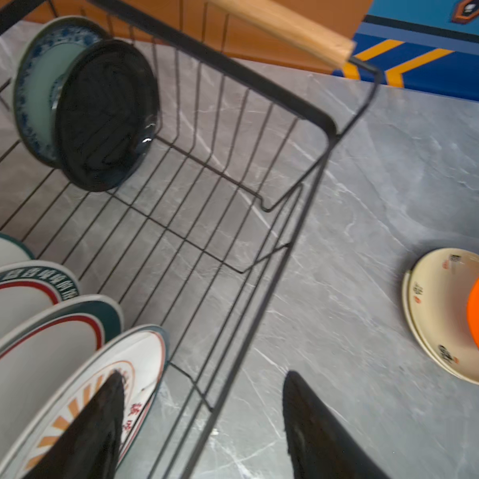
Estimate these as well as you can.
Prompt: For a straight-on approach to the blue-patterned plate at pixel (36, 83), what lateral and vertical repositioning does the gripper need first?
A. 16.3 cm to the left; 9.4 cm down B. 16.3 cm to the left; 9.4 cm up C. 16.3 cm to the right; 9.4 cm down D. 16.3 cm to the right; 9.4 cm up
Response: B

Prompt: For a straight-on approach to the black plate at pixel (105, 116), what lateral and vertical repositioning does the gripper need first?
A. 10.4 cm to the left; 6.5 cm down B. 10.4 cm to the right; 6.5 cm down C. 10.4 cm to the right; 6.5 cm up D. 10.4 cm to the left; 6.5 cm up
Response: D

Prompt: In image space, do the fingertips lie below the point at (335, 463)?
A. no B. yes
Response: A

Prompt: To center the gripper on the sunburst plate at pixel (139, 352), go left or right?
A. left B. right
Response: A

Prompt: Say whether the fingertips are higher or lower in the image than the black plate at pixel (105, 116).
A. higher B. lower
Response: B

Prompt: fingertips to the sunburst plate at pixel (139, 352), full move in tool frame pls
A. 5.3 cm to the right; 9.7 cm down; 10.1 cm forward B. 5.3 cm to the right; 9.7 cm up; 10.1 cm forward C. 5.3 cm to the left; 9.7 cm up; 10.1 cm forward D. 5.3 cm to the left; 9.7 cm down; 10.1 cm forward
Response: D

